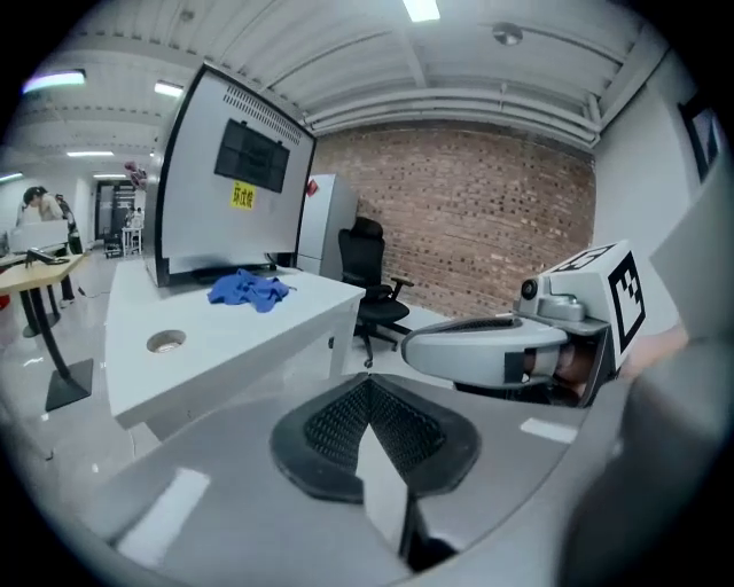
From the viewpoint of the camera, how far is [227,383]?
0.587 feet

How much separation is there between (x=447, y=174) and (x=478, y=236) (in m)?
0.731

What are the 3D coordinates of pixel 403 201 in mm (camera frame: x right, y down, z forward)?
(420, -1002, 1798)

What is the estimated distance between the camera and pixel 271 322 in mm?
269

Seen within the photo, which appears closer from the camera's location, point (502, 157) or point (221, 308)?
point (221, 308)

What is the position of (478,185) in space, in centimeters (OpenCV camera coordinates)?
(113.6, -105.8, 140.0)

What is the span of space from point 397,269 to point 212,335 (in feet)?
6.161

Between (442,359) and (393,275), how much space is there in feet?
6.311

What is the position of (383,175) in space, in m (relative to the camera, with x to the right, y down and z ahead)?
(0.212, -1.364, 1.840)

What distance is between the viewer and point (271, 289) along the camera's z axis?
344 millimetres

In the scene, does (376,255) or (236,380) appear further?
(376,255)

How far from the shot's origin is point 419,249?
1.807m

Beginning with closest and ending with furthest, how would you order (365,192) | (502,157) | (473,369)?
(473,369), (502,157), (365,192)

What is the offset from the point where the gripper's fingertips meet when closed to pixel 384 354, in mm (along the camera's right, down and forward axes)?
(164, 539, 1401)

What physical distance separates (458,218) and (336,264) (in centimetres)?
140.1

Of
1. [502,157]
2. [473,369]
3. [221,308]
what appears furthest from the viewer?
[502,157]

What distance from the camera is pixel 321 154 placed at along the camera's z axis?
2173mm

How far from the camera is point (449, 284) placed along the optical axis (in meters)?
1.713

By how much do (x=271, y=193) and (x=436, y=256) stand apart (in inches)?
65.60

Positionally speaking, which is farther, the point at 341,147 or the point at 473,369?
the point at 341,147

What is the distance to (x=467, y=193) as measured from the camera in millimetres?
1470

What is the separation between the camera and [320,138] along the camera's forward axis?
2148mm

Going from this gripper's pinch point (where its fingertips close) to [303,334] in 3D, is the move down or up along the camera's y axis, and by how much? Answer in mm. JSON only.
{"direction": "down", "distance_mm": 31}

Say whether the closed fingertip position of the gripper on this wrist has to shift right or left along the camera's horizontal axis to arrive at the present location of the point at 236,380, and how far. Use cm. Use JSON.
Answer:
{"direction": "left", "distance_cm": 18.8}

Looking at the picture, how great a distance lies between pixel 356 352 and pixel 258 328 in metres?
1.318

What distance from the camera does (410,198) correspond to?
5.765 feet

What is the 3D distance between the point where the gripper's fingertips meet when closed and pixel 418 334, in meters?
0.036
